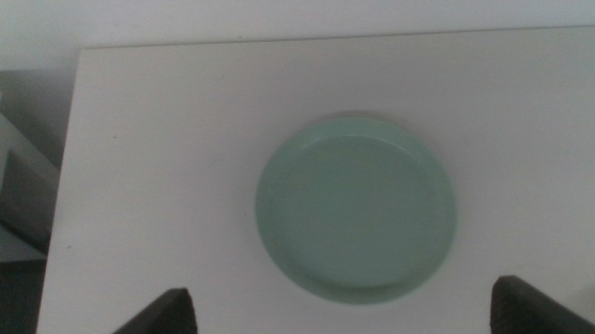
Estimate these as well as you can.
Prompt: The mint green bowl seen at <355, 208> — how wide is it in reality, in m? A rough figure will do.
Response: 0.18 m

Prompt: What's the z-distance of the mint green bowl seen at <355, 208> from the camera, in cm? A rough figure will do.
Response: 46 cm

